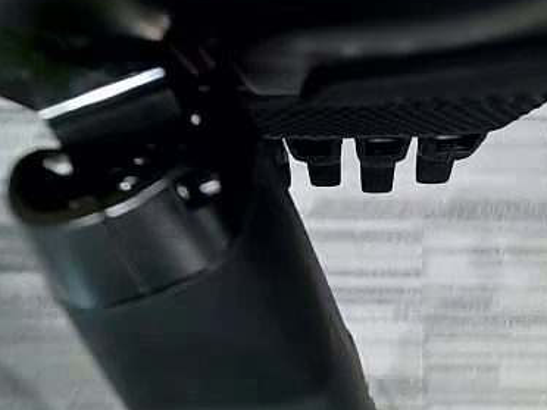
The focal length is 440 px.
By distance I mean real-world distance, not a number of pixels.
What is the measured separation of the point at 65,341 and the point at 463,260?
60.2 centimetres

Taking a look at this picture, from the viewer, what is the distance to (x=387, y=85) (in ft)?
0.218

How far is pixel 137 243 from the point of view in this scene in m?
0.056

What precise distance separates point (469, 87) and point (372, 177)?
105 mm

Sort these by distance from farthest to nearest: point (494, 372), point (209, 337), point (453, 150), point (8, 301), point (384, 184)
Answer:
point (8, 301) > point (494, 372) > point (384, 184) > point (453, 150) > point (209, 337)

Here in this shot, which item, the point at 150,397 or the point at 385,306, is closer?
the point at 150,397

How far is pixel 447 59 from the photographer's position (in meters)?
0.062

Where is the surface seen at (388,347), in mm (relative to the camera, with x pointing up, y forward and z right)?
(-207, 611, 167)

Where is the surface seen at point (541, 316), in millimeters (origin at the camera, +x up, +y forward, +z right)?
(-161, 589, 396)

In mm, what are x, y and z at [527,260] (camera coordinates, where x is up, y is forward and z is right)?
(-80, 616, 382)

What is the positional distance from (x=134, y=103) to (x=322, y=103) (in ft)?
0.089

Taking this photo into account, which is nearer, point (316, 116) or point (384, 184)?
point (316, 116)

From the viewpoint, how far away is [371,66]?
2.52 inches

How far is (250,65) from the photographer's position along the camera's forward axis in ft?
0.220

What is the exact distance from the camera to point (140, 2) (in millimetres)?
61

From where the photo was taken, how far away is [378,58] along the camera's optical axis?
2.48 inches

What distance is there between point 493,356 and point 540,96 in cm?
63.0

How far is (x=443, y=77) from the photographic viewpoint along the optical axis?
6.4 cm

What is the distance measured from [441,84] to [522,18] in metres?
0.013

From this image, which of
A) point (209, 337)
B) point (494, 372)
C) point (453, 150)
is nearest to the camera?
point (209, 337)

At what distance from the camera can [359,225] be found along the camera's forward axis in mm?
671

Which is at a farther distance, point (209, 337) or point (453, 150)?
point (453, 150)

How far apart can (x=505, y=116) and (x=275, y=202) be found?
0.149ft
